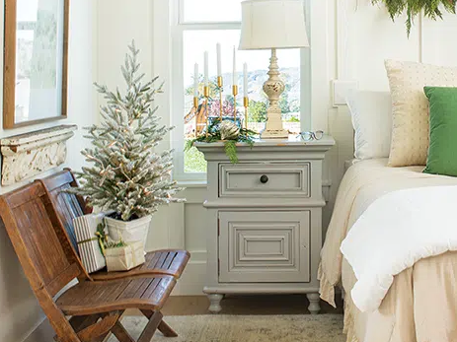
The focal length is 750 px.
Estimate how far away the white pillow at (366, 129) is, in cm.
377.9
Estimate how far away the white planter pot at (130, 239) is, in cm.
298.2
